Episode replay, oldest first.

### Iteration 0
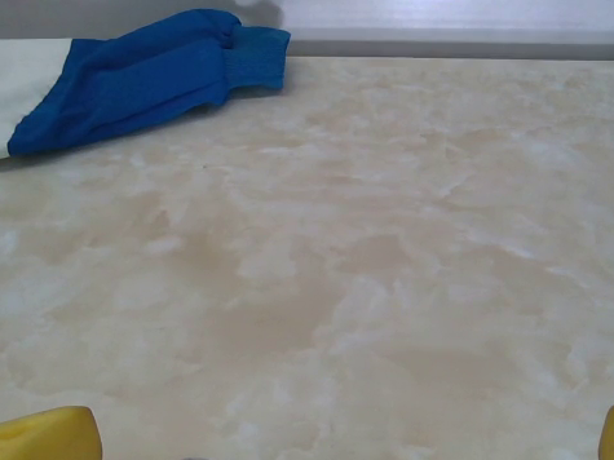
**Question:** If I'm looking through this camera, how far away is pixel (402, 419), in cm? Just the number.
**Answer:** 18.5

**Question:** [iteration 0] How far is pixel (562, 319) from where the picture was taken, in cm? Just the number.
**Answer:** 21.2


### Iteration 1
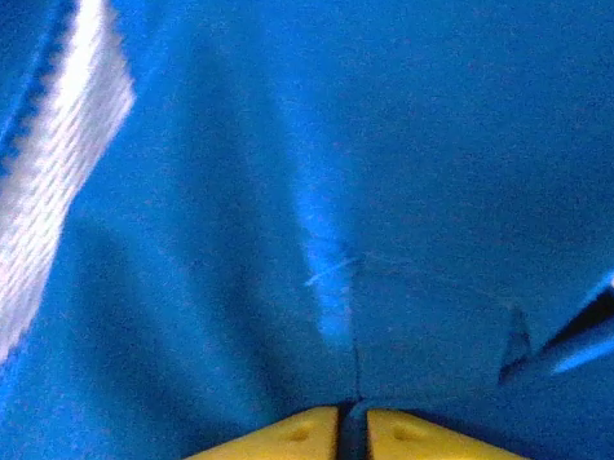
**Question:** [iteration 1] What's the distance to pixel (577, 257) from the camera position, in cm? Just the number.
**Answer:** 8.1

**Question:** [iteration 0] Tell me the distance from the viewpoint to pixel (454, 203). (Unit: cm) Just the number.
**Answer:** 27.2

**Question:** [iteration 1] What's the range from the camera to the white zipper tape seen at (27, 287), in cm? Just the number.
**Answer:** 11.9

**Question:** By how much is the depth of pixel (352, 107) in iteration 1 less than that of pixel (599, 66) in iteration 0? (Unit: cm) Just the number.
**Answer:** 28.7

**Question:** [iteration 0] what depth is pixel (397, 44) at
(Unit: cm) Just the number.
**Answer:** 43.6

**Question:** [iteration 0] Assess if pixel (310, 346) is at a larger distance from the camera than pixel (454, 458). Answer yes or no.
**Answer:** yes

